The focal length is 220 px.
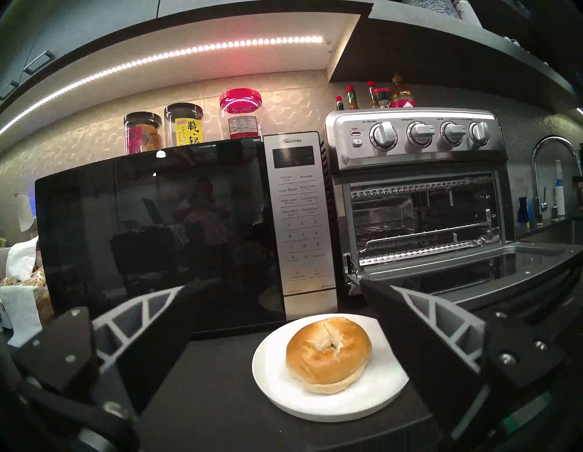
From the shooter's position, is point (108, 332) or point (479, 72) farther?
point (479, 72)

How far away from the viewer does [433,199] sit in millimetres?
402

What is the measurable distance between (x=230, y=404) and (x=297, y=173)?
30.2cm

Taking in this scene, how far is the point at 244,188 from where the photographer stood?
328 millimetres

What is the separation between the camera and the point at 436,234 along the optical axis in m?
0.41

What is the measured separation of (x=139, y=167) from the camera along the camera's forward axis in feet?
1.02

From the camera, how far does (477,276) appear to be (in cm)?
38.9

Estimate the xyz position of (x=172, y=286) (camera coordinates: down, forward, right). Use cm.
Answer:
(9.6, 32.5, -18.1)

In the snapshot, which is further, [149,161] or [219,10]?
[219,10]

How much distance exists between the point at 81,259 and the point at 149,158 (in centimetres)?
20.3

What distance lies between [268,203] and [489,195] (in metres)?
0.45

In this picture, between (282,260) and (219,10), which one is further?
(219,10)

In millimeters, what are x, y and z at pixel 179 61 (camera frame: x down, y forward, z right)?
(-468, 559, -320)

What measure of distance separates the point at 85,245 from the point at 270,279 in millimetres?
306

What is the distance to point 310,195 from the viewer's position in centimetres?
33.7

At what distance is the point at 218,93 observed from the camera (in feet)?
2.28

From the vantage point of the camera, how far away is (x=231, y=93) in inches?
22.46

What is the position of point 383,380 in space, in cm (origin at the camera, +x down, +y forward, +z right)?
(15.8, 20.2, 9.5)

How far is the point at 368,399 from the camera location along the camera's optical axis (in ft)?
0.59

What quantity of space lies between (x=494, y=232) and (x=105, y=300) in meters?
0.75

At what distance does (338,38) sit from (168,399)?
0.83m

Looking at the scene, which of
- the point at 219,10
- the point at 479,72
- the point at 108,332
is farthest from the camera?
the point at 479,72

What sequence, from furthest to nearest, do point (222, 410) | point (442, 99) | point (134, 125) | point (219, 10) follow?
point (442, 99) > point (134, 125) > point (219, 10) > point (222, 410)
